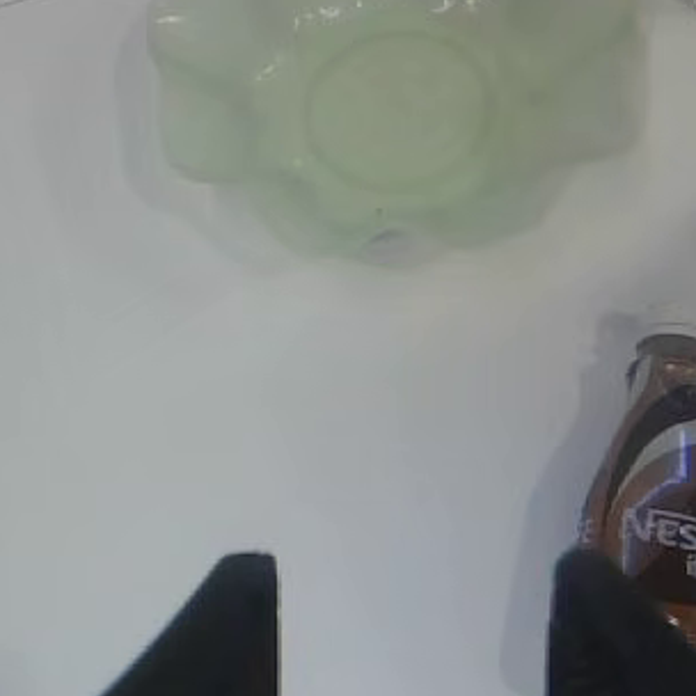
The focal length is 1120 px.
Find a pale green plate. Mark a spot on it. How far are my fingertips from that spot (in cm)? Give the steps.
Where the fingertips would meet: at (412, 632), depth ≈ 12.0 cm
Pale green plate: at (397, 40), depth ≈ 56.5 cm
Forward = object depth − fingertip depth = 56.5 − 12.0 = 44.5 cm
Right of the fingertips ≈ 0.1 cm
Down from the fingertips ≈ -18.0 cm
Straight-line distance = √(forward² + right² + down²) = √(44.5² + 0.1² + (-18.0)²) = 48.0 cm
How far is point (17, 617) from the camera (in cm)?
46.9
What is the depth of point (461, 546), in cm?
46.5
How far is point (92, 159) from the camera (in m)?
0.555
